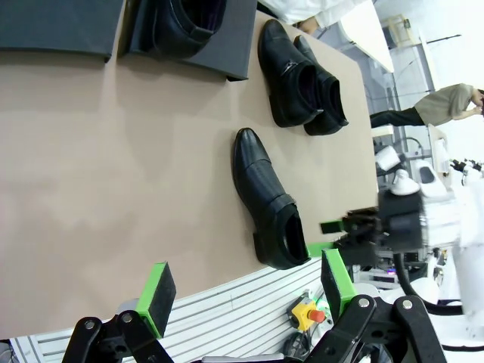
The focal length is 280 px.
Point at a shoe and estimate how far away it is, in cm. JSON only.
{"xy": [281, 249], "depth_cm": 46.7}
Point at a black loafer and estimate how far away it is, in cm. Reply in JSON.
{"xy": [185, 24], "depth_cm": 27.3}
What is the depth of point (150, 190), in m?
0.40
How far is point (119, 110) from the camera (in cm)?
37.4
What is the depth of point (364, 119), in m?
0.90
